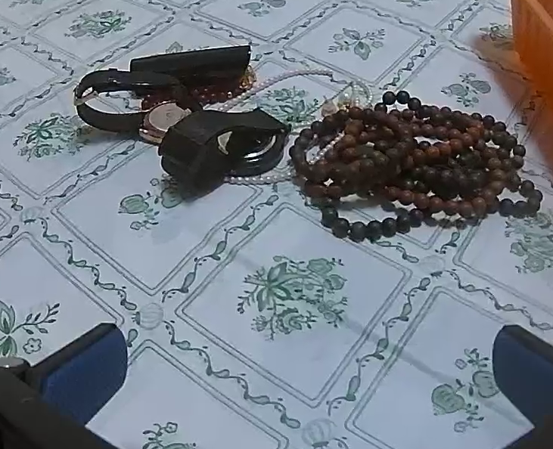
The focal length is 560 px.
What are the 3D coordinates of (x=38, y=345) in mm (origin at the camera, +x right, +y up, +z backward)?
(-101, -52, -221)

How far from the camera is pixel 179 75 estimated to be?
32.6cm

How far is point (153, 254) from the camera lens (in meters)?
0.26

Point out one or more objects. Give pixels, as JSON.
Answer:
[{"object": "thin pearl string", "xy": [292, 74]}]

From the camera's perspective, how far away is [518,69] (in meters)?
0.37

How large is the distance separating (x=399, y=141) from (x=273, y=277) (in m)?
0.10

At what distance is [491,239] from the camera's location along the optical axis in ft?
0.87

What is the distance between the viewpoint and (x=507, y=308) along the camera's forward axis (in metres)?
0.24

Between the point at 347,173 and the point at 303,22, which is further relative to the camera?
the point at 303,22

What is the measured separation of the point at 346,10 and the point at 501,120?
15.5cm

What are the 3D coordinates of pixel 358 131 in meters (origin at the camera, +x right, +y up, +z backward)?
(0.043, 0.049, -0.292)

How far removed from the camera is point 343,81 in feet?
1.14

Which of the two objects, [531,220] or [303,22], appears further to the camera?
[303,22]

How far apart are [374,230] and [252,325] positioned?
0.07 meters

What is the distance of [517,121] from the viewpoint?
1.076 ft

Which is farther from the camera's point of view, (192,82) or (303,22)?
(303,22)

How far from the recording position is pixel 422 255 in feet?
0.85

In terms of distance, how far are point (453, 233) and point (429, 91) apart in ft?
0.38
